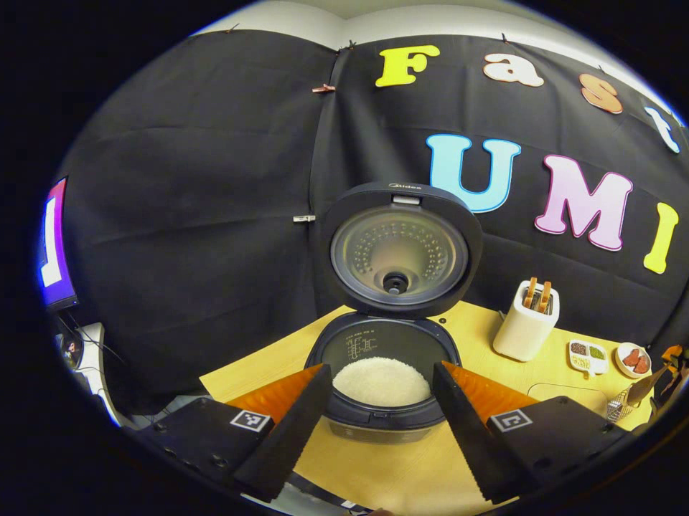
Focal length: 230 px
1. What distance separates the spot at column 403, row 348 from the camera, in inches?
Roughly 15.1 inches from the viewpoint.
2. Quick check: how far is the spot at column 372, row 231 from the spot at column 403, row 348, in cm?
Looks like 25.3 centimetres.
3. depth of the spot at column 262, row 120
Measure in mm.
Maybe 712 millimetres.
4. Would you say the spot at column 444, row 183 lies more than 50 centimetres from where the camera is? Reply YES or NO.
YES
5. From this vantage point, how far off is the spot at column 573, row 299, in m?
I'd estimate 0.443 metres.
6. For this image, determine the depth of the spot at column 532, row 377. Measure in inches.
The spot at column 532, row 377 sits about 12.8 inches away.
